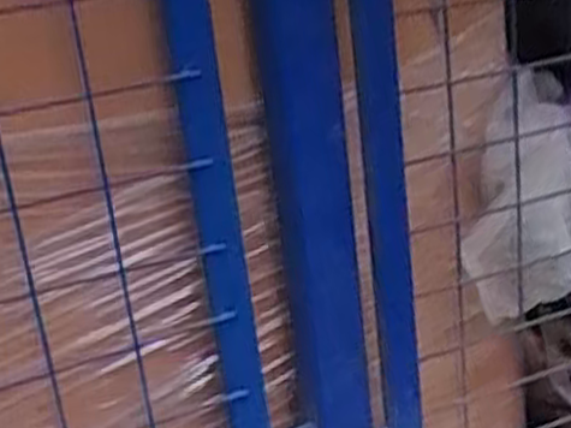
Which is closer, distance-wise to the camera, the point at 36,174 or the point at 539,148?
the point at 36,174

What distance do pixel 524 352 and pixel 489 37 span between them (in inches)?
12.83

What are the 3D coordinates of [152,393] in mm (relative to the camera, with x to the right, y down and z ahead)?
(-120, 161, 865)

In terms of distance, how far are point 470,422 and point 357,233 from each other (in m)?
0.286

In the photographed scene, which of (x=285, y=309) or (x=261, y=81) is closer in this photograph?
(x=261, y=81)

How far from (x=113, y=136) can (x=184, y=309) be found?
7.06 inches

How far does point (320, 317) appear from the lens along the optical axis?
2.895 feet

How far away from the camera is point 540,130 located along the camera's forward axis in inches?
34.72

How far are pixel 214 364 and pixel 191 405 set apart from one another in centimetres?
4.4

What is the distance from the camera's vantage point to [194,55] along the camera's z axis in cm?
72.6

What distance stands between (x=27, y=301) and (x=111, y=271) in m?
0.073

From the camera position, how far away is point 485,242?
0.887m

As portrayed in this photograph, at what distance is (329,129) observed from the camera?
2.665 feet

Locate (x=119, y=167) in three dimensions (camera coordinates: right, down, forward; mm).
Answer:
(-135, -38, 784)

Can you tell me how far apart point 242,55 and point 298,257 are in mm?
206

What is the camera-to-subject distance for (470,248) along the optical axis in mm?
888

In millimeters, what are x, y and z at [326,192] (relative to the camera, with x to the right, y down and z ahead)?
(36, -19, 853)

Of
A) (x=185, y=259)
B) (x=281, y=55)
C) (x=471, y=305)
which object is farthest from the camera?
(x=471, y=305)

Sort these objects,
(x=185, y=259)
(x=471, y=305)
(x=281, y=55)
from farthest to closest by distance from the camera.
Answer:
1. (x=471, y=305)
2. (x=185, y=259)
3. (x=281, y=55)

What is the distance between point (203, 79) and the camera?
73.1 centimetres

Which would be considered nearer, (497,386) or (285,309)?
(285,309)

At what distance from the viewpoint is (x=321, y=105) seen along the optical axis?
79.4 cm

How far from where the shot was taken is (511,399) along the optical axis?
101.2cm
